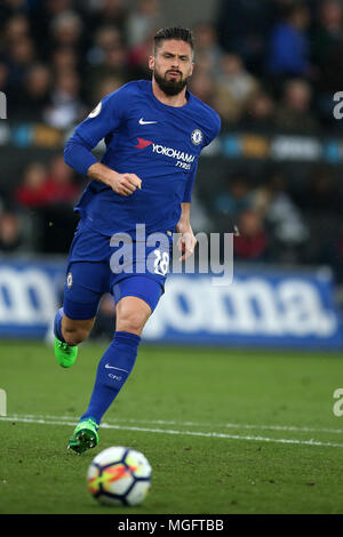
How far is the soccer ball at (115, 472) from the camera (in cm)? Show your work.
Endpoints: (86, 476), (151, 476)
True span ≈ 31.4 cm
Apparent span = 151 - 86 = 65 px
Focal length ≈ 2040 px
Depth = focal length × true span / apparent span = 2040 × 31.4 / 65 = 985.5 cm
